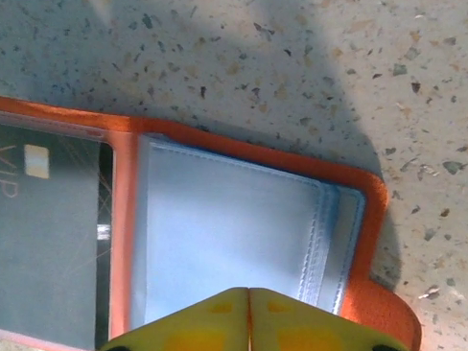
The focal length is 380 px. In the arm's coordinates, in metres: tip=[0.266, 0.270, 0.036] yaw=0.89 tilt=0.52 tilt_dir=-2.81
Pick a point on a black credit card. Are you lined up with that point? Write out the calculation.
Black credit card: pixel (41, 185)
Spot straight below the gripper: (274, 278)
Gap right in the image: about -0.080 m
Gap up in the image: about 0.023 m
Image right, in the arm's axes = (cos(yaw), sin(yaw)) = (cos(0.89), sin(0.89)) = (0.629, 0.777)
Image up, in the arm's axes = (-sin(yaw), cos(yaw)) = (-0.777, 0.629)
Move = gap right * image right + gap up * image up = -0.080 * (0.629, 0.777) + 0.023 * (-0.777, 0.629) = (-0.068, -0.048) m
Goal = tip + move = (0.266, 0.270) + (-0.068, -0.048) = (0.198, 0.222) m
Length of the move = sqrt((-0.068)^2 + (-0.048)^2) = 0.083 m
Lined up (within 0.02 m)? 0.083 >= 0.02, so no
